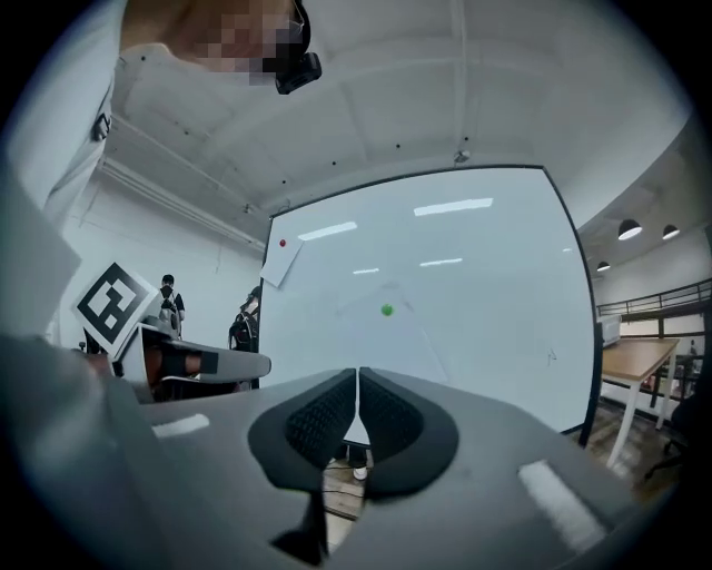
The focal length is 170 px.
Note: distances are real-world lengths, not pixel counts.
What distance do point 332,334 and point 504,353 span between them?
1.558 feet

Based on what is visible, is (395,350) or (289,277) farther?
(289,277)

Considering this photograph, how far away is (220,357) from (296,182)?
3502 millimetres

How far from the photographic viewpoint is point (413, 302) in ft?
1.419

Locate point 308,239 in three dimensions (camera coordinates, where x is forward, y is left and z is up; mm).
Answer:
(608, 181, 161)

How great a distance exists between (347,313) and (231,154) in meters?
3.400

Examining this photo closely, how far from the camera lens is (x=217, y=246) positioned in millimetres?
2630

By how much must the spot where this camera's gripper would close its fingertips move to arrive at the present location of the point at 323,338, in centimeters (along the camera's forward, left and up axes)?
(39.0, 9.6, -12.0)

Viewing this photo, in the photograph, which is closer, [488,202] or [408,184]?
[488,202]

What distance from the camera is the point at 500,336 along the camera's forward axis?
1.100 feet

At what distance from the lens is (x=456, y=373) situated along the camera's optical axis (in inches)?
13.87

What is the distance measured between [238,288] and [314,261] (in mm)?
3259

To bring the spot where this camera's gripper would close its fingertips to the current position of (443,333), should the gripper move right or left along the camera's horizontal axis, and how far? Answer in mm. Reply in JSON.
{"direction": "right", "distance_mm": 226}

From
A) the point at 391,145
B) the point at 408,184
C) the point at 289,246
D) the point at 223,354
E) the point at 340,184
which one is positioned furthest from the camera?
the point at 340,184

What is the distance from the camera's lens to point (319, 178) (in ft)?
9.136

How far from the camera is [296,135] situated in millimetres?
1944

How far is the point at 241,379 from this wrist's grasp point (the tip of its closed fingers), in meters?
0.108

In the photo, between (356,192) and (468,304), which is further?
(356,192)

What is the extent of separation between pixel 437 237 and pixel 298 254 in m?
0.480

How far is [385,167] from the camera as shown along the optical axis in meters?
2.577

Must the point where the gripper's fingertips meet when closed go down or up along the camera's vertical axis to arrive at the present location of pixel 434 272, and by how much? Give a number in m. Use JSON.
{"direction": "up", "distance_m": 0.082}

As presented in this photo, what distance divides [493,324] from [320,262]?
1.783 feet

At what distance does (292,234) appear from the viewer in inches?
25.49

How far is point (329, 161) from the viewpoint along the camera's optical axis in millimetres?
2460

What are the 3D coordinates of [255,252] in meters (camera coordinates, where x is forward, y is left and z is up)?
(3.441, 2.297, 0.693)

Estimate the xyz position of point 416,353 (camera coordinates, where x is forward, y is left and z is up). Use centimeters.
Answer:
(39.9, -15.3, -18.1)

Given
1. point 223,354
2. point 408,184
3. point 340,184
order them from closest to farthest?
1. point 223,354
2. point 408,184
3. point 340,184
